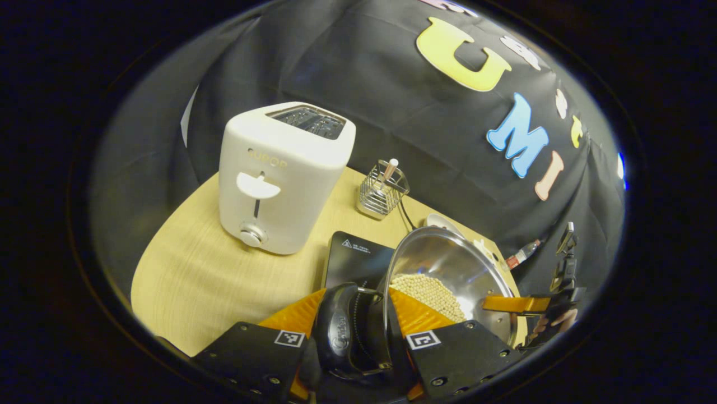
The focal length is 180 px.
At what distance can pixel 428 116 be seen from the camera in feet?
1.411

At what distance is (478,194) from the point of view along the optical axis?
2.035ft

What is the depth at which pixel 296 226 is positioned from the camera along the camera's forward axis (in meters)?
0.177

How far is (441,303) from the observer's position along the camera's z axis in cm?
19.8

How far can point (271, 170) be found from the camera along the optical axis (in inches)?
4.94

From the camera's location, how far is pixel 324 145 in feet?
0.471

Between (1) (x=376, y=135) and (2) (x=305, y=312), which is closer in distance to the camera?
(2) (x=305, y=312)

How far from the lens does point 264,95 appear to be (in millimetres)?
347

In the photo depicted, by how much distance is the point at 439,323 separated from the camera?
2.91 inches

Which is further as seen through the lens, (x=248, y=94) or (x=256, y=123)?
(x=248, y=94)

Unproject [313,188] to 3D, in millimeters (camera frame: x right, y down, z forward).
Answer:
(-37, -17, 146)

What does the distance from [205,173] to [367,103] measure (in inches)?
23.25

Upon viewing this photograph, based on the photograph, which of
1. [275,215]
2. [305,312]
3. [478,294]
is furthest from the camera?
[478,294]

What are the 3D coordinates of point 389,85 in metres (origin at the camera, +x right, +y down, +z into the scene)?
(0.084, -0.359, 0.366)

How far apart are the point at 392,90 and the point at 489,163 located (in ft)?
1.515

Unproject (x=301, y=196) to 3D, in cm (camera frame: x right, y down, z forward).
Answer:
(-4.8, -0.9, 14.8)

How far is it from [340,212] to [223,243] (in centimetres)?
22.2

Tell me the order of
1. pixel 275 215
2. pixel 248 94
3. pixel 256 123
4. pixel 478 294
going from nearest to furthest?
pixel 256 123 → pixel 275 215 → pixel 478 294 → pixel 248 94

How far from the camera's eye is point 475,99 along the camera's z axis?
370 millimetres

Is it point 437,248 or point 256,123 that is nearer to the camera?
point 256,123

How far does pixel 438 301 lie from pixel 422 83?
558mm

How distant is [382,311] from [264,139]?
0.520 ft

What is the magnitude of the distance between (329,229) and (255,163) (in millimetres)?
200
